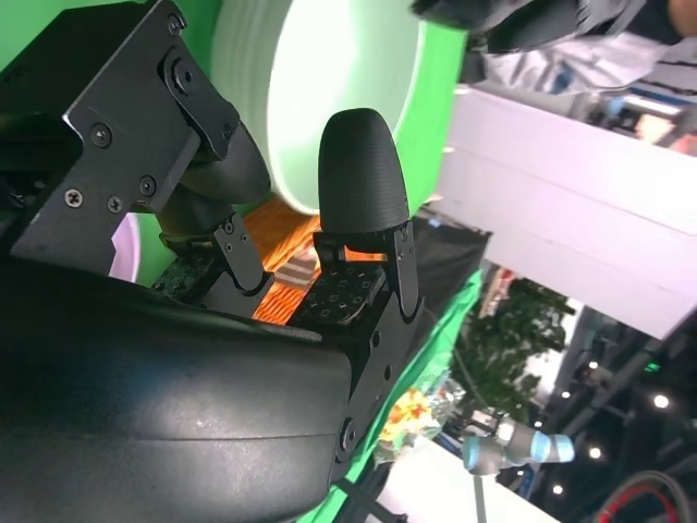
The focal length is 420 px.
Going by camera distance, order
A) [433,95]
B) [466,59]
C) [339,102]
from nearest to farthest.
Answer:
1. [339,102]
2. [433,95]
3. [466,59]

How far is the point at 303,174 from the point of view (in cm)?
36.1

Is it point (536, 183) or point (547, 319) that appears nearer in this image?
point (536, 183)

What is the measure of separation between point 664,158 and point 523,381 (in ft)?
8.192

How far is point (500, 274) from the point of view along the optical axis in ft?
10.972

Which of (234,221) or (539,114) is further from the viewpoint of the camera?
(539,114)

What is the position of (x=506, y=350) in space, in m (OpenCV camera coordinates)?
(1.490, 0.878, 4.120)

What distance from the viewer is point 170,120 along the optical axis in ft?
0.244

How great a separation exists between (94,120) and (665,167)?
9.235 feet

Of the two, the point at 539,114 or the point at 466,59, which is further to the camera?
the point at 539,114

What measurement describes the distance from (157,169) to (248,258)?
52 millimetres

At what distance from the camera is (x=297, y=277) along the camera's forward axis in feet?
1.555

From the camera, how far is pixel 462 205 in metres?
2.905

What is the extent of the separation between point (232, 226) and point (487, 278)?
3.471 m

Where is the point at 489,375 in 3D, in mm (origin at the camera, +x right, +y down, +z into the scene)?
(1288, 1096, 4020)

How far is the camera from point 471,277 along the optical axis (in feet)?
4.141

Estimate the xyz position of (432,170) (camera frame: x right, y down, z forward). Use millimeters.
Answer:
(160, -184, 862)

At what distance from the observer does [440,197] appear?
9.706 feet

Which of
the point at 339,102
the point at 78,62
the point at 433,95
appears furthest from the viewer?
the point at 433,95

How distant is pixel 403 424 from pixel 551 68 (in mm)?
913

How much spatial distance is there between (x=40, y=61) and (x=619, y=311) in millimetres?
3261

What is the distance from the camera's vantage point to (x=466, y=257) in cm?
125.8

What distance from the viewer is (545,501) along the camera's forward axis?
14.598 feet
